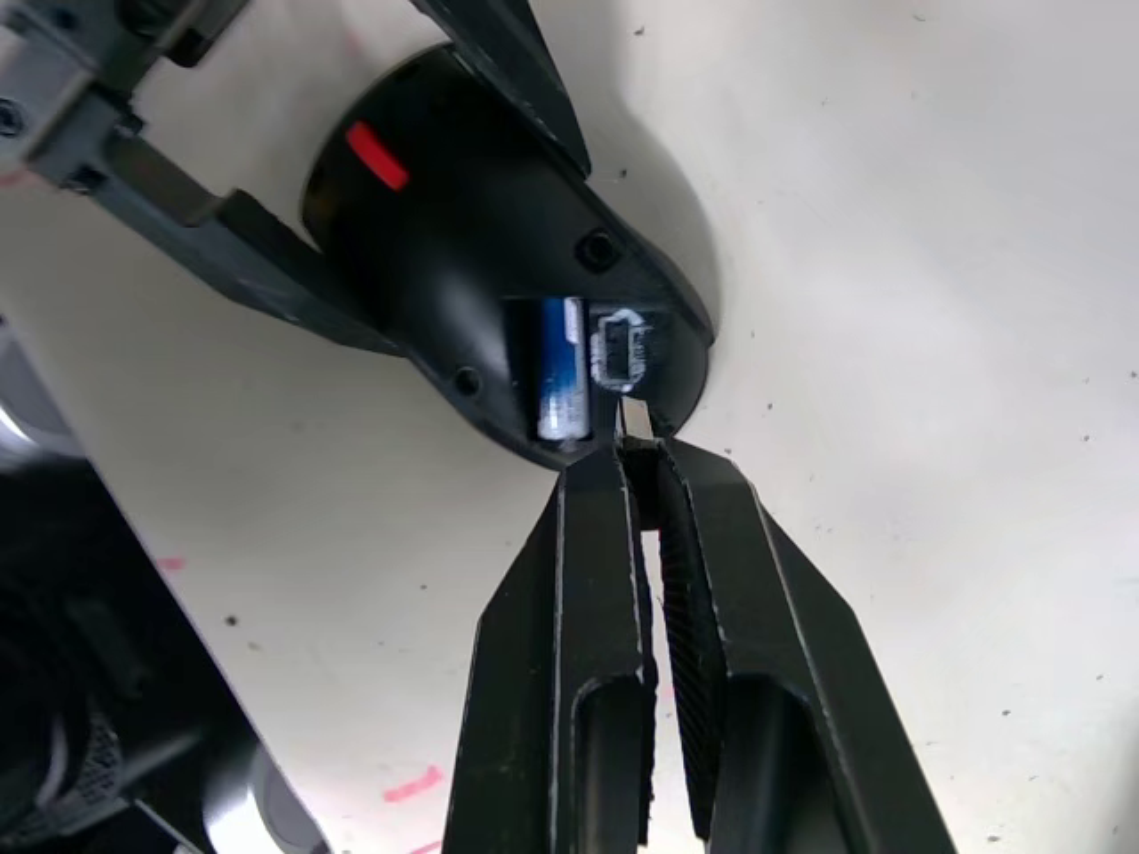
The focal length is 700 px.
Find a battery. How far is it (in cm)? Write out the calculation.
Position in the image: (563, 401)
Edges: (564, 299), (564, 440)
Size in pixels = 440 - 299 = 141 px
Real size ≈ 3.2 cm
Depth = focal length × real size / size in pixels = 700 × 3.2 / 141 = 15.9 cm
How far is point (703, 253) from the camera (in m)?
0.172
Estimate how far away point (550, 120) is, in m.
0.146
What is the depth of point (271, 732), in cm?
21.5
